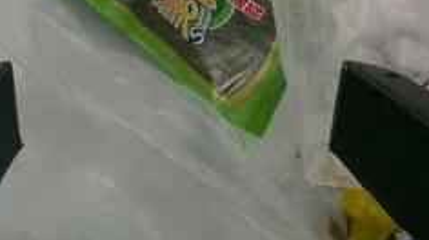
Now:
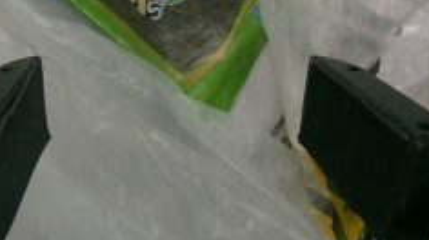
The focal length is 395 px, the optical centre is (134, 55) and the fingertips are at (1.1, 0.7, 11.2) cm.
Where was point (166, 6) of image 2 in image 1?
[207, 31]
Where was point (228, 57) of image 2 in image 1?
[266, 80]
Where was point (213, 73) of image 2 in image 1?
[254, 96]
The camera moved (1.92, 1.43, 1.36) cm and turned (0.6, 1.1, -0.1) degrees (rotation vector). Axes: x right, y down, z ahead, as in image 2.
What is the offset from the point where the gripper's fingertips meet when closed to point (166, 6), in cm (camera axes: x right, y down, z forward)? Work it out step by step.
Match in image 1: (207, 31)
Lens distortion: small
Without the rotation = (207, 31) rotated by (-0.6, -1.1, 0.1) degrees = (199, 35)
Disparity in x = 199 - 166 = 33 px
Pixels from centre = 199 - 134 = 65 px
Depth = (focal length × move right - pixels from centre × move ahead) / disparity = (395 × 1.92 - 65 × 1.36) / 33 = (758.4 - 88.4) / 33 = 670 / 33 = 20.3 cm
Right of the camera = (x - centre x) × depth / focal length = (166 - 134) × 20.3 / 395 = 1.6 cm
Down from the camera = (y - centre y) × depth / focal length = (6 - 55) × 20.3 / 395 = -2.5 cm
Offset = (right, down, depth) - fingertips = (1.6, -2.5, 20.3) - (1.1, 0.7, 11.2) = (0.5, -3.2, 9.1) cm
Between the fingers? no
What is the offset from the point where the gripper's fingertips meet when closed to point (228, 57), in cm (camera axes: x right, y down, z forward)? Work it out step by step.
Match in image 1: (266, 80)
Lens distortion: small
Without the rotation = (266, 80) rotated by (-0.6, -1.1, 0.1) degrees = (258, 84)
Disparity in x = 258 - 228 = 30 px
Pixels from centre = 258 - 134 = 124 px
Depth = (focal length × move right - pixels from centre × move ahead) / disparity = (395 × 1.92 - 124 × 1.36) / 30 = (758.4 - 168.64) / 30 = 589.76 / 30 = 19.7 cm
Right of the camera = (x - centre x) × depth / focal length = (228 - 134) × 19.7 / 395 = 4.7 cm
Down from the camera = (y - centre y) × depth / focal length = (57 - 55) × 19.7 / 395 = 0.1 cm
Offset = (right, down, depth) - fingertips = (4.7, 0.1, 19.7) - (1.1, 0.7, 11.2) = (3.6, -0.6, 8.5) cm
Between the fingers? no
